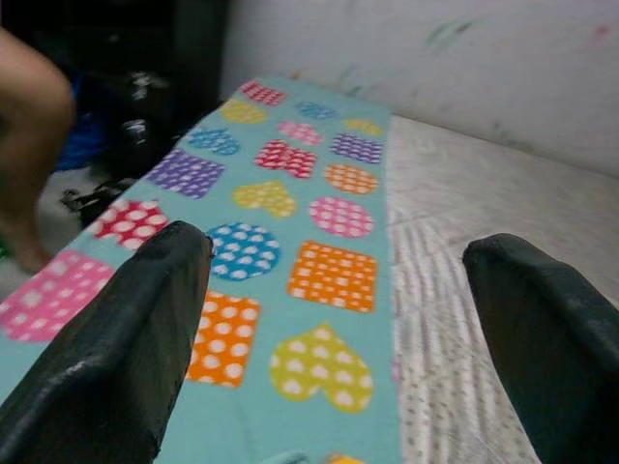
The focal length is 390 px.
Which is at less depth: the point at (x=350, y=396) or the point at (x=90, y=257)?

the point at (x=350, y=396)

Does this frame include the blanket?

yes

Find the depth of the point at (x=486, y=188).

1012 mm

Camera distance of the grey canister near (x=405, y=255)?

This image doesn't seem to have a grey canister in it.

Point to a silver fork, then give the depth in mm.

I don't see the silver fork anywhere in the frame.

